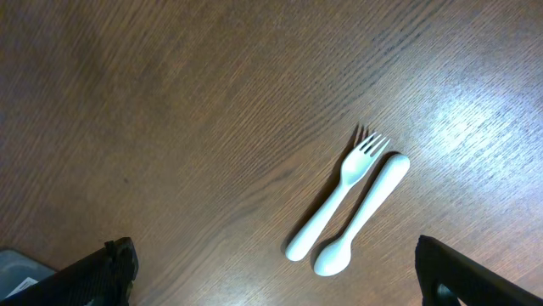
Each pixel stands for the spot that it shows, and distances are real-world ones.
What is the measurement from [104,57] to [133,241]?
7.38 inches

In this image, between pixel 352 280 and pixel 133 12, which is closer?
pixel 133 12

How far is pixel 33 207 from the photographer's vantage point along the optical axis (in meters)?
0.280

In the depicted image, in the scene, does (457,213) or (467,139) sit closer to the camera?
(467,139)

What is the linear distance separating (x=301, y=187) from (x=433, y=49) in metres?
0.164

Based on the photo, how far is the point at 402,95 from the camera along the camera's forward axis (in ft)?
0.783

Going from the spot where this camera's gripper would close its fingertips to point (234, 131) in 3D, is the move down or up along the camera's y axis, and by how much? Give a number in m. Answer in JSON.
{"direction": "up", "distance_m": 0.054}

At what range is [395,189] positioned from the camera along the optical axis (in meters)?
0.270

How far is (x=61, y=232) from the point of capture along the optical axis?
290 mm

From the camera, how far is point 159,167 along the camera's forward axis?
0.264m

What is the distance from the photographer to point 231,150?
0.257 metres

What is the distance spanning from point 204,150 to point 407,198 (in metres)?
0.205

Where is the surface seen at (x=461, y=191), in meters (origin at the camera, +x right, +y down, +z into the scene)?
(0.191, 0.039, 0.271)

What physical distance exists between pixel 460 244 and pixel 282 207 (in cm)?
19.8

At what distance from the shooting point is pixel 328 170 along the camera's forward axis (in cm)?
26.3

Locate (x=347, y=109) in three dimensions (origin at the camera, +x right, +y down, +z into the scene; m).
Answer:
(0.069, -0.038, 0.243)

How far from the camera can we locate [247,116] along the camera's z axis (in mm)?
246

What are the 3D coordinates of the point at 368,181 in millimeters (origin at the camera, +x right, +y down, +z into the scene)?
(97, 29, 267)

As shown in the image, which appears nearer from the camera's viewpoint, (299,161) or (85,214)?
(299,161)

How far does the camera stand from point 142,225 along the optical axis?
287 mm

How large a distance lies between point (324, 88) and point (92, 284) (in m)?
0.210

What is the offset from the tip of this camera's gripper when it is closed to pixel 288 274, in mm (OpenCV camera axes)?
(23, 103, 214)

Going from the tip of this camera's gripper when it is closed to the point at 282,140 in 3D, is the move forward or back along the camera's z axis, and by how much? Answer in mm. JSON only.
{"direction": "forward", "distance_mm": 159}

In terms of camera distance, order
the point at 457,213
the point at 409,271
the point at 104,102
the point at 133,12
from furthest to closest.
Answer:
the point at 409,271 → the point at 457,213 → the point at 104,102 → the point at 133,12

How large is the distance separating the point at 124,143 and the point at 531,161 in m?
0.385

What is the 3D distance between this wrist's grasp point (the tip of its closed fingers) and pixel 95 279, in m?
0.051

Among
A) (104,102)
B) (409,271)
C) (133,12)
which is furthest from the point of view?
(409,271)
